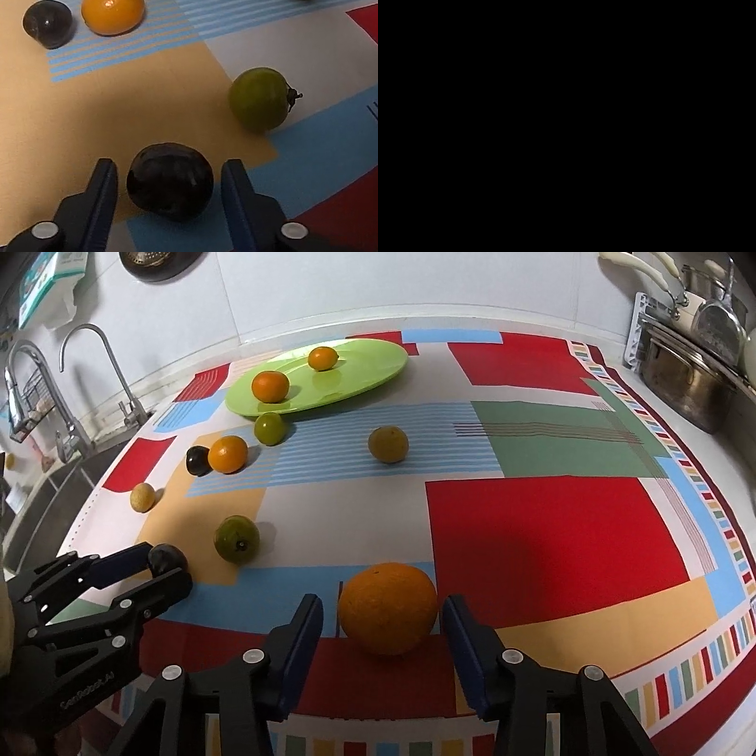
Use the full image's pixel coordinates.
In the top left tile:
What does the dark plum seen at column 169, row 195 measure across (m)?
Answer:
0.030 metres
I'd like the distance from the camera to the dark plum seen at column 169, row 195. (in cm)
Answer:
10.6 centimetres
